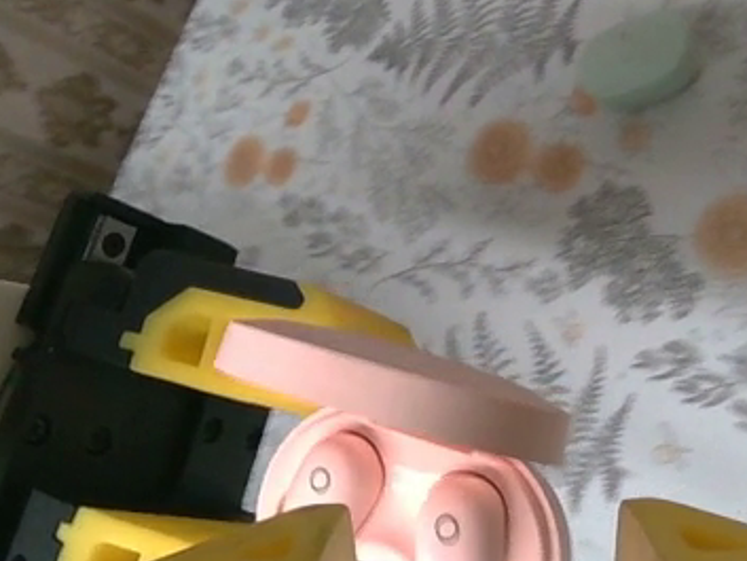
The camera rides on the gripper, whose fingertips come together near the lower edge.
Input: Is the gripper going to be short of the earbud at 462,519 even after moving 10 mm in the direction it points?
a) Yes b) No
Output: a) Yes
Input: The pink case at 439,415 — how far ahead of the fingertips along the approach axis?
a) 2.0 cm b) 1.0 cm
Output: a) 2.0 cm
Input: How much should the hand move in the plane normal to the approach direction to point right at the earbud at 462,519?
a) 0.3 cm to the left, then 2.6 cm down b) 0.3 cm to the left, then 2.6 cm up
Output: a) 0.3 cm to the left, then 2.6 cm down
